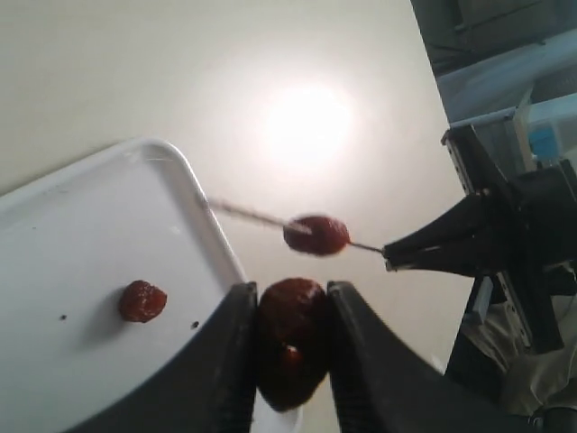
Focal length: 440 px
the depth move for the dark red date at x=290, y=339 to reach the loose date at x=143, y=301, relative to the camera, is farther
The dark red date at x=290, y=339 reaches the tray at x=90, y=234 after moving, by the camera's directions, 113 mm to the left, 10 mm up and 156 mm forward.
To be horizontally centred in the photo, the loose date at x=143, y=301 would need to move right.
